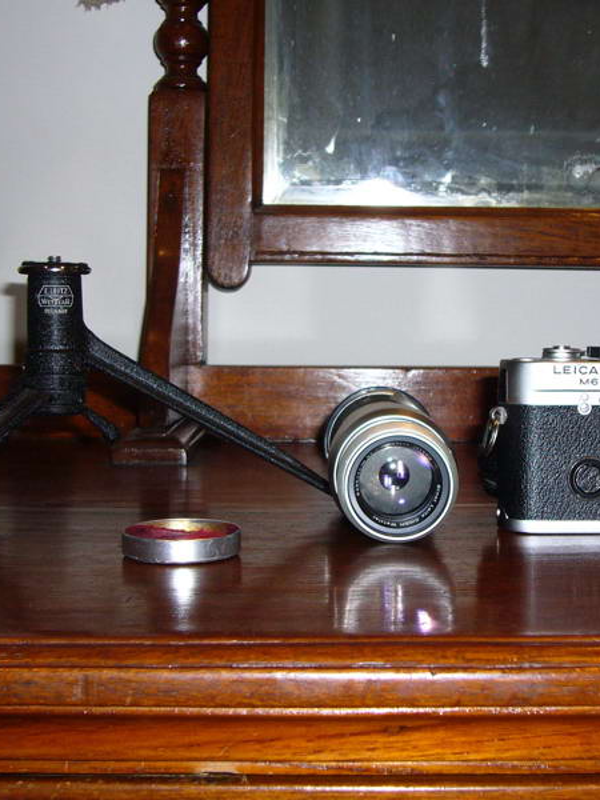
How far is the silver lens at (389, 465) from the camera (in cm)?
57.4
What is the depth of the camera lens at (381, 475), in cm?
57.4
